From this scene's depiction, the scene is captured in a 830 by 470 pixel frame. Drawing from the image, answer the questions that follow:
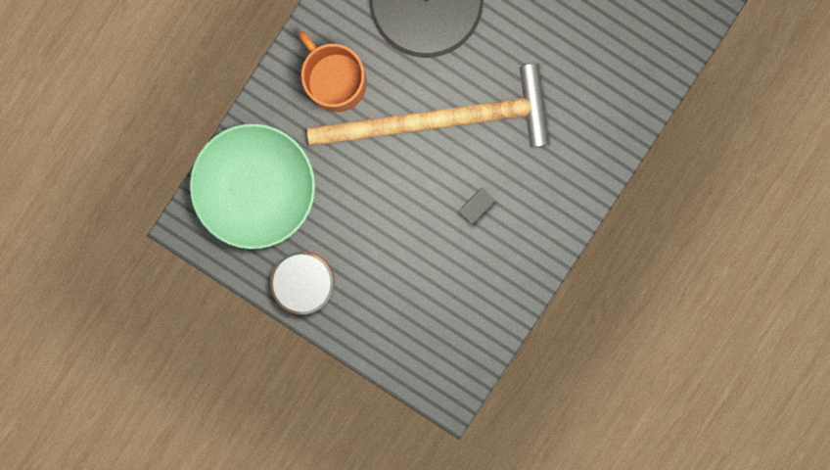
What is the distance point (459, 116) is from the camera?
68.59 inches

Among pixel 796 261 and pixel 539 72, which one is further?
pixel 796 261

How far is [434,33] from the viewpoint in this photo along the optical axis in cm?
174.8

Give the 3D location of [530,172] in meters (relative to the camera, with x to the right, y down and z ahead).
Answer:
(0.159, -0.085, 1.769)

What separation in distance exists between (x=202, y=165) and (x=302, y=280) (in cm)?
20.6

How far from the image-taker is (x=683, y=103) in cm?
264.2

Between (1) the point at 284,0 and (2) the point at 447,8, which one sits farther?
(1) the point at 284,0

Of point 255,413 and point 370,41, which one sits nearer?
point 370,41

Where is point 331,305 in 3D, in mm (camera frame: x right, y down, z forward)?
(-115, 98, 1772)

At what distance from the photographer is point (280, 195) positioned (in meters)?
1.765

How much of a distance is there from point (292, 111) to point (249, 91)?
65 mm

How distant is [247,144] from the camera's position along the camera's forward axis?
175.5 cm

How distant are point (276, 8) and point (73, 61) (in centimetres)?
42.9

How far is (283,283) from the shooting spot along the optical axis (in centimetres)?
173.6

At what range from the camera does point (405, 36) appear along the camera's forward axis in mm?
1748

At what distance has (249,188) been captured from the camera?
1.765 metres

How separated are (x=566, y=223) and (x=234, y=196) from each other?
1.498ft
